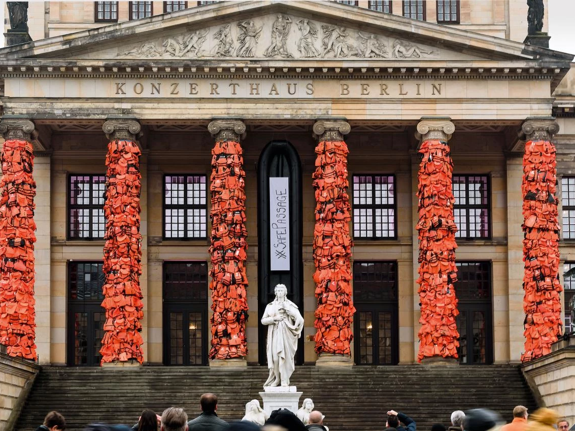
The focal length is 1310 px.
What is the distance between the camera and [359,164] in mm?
55070

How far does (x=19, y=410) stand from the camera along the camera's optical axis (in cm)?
4491

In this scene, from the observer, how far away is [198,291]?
54834 millimetres

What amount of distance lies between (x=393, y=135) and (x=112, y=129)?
1237 cm

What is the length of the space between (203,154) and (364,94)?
811cm

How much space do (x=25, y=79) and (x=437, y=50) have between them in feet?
51.9

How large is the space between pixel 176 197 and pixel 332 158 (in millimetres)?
8395

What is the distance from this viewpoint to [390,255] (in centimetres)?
5479

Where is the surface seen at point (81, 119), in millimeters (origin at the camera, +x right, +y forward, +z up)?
(-7901, 50136, 3688)

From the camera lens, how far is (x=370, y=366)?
47.7 meters

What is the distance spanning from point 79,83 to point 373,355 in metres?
16.4

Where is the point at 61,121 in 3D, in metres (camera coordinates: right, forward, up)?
(-8.75, 50.63, 3.65)

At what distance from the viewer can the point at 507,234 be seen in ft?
180

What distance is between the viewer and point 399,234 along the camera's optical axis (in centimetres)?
5495

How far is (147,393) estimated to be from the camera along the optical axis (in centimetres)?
4577

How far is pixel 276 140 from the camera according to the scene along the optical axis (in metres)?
51.2

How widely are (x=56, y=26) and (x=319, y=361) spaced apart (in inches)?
763

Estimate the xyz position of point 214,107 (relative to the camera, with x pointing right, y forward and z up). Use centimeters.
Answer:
(-281, 5037, 415)
